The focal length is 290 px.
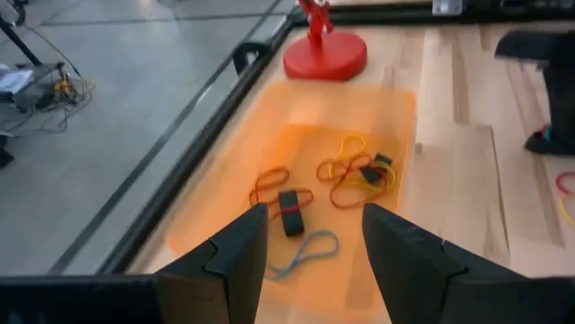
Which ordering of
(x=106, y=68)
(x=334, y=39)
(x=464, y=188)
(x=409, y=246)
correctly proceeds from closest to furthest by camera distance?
1. (x=409, y=246)
2. (x=464, y=188)
3. (x=334, y=39)
4. (x=106, y=68)

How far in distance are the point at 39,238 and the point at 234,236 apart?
197.7 cm

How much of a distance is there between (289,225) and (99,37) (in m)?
4.073

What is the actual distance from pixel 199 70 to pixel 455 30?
7.373ft

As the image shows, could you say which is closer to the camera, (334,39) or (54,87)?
(334,39)

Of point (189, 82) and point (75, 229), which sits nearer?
point (75, 229)

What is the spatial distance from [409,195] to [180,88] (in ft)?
7.508

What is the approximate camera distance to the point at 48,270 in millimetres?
1374

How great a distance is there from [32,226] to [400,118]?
6.613 ft

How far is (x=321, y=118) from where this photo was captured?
407mm

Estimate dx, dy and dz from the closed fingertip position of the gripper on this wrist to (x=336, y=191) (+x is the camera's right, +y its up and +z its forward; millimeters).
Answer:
(43, -11, 222)

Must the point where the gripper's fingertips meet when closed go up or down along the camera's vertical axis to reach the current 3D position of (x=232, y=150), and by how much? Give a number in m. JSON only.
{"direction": "up", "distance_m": 0.035}

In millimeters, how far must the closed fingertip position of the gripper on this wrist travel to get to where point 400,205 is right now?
226

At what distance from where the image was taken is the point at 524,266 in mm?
248

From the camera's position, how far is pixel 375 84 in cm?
45.7

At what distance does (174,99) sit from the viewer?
2191 millimetres

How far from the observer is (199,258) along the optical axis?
0.064m

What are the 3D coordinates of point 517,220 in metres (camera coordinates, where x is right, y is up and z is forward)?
(0.217, -0.054, 0.275)

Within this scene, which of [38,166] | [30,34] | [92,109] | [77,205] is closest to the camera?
[77,205]

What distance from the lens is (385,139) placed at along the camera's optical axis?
14.60 inches

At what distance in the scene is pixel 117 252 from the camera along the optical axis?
31.0 centimetres

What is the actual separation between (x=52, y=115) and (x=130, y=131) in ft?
3.008

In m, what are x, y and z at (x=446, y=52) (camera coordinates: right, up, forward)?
(0.260, 0.186, 0.480)

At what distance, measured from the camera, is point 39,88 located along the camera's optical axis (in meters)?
2.591

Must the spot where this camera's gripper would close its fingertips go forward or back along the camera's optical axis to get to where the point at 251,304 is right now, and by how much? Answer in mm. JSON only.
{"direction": "back", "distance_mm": 30}

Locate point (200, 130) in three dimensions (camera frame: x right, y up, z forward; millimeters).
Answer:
(-131, 51, 426)
